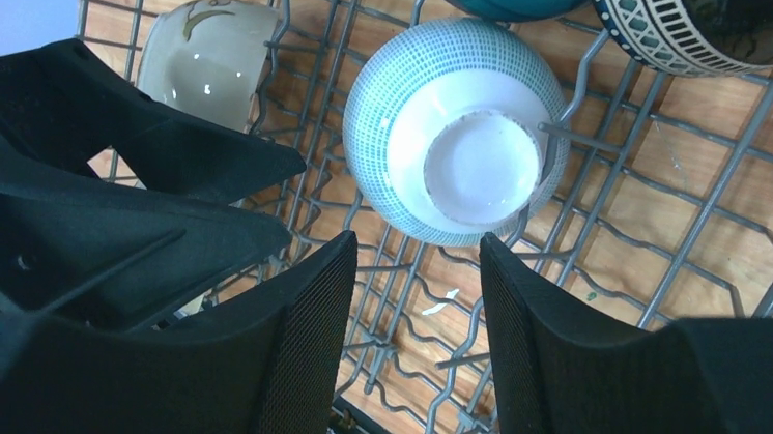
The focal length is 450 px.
is the teal-patterned bowl at (x=456, y=92) left of the jaws no
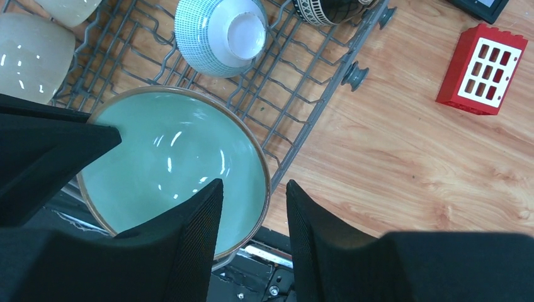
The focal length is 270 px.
is the red block left of the jaws no
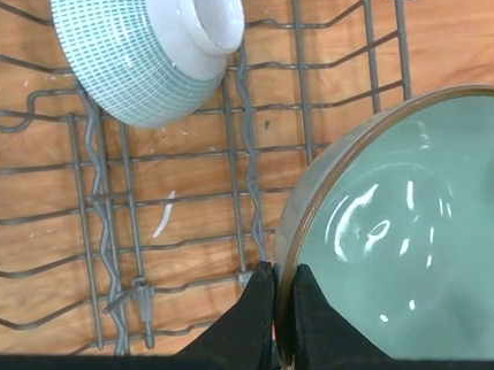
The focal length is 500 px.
is the celadon bowl at (x=438, y=262) left of the jaws no
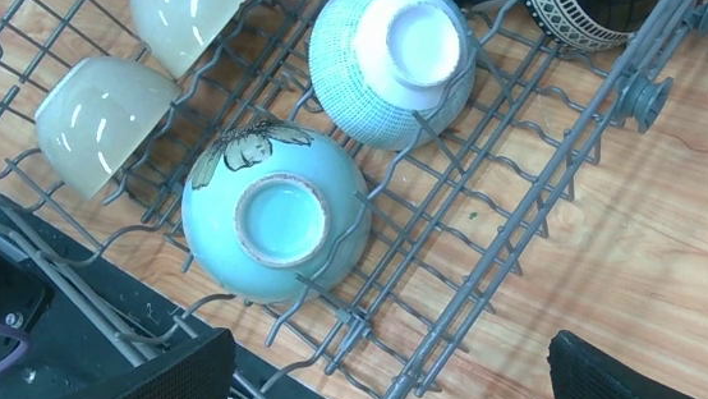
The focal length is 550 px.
is the white bowl at (x=99, y=113) left of the jaws yes
